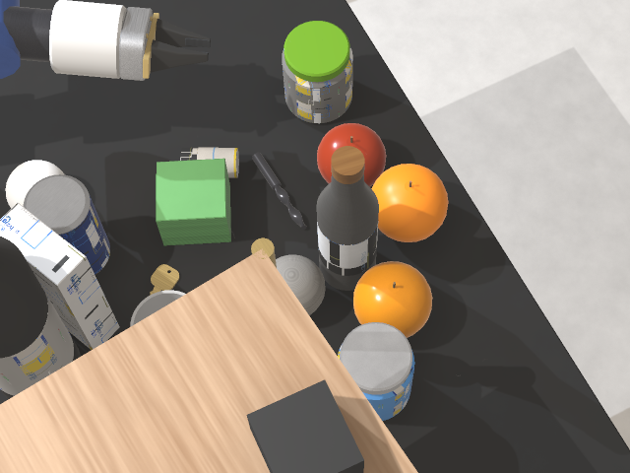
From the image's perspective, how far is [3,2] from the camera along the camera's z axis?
1.210 metres

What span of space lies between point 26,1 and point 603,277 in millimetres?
1214

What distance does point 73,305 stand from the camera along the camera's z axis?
3.755 feet

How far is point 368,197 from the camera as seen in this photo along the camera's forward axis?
3.740 feet

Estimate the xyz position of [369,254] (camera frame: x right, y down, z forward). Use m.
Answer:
(0.055, 0.018, 1.219)

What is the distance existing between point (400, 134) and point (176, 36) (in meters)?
0.278

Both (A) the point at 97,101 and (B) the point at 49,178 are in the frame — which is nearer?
(B) the point at 49,178

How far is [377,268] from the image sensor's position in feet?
4.005

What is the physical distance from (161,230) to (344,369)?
409 millimetres

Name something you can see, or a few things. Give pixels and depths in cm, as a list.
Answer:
- bottle (346, 222): 114.3 cm
- box (62, 277): 109.5 cm

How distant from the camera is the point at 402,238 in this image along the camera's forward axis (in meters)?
1.265

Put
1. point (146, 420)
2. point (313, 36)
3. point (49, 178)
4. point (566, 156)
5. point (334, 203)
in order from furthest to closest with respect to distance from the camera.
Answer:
1. point (566, 156)
2. point (313, 36)
3. point (49, 178)
4. point (334, 203)
5. point (146, 420)

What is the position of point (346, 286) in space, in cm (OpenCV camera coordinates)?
(3.2, 5.2, 127.0)

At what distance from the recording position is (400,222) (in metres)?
1.245

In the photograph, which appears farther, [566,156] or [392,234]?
[566,156]

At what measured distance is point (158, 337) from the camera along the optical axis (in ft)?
3.064

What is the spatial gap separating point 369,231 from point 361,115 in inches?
9.48

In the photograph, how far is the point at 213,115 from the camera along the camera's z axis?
137.3 centimetres
